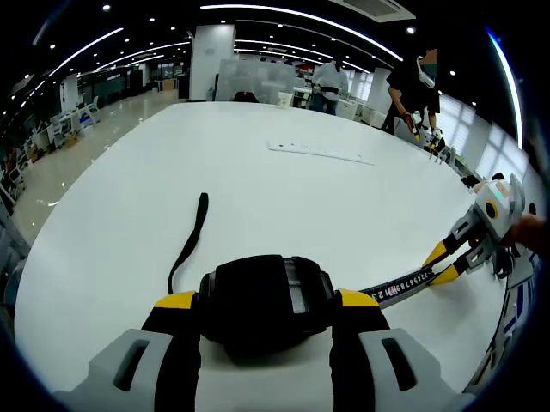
Q1. Along the viewing direction, how far away is the spot at (281,95)? In cm, please.
A1. 74.8 centimetres

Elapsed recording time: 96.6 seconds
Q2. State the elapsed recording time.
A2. 96.6 seconds

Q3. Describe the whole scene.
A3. A gripper with yellow-tipped fingers holds a black tape measure over a white table, while a second gripper on the right holds the end of its blade. A thin, pale strip lies farther back on the table. Behind it is an office-like room with a dark ceiling, bright strip lights and a couple of people standing.

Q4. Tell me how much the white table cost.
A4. I can't tell the table's price from a photo.

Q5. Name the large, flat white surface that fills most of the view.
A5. A white tabletop

Q6. Identify the one closer to the camera: the spot at (406,191) or the black strap near (191,236).
A6. The black strap near (191,236)

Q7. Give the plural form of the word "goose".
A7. Geese

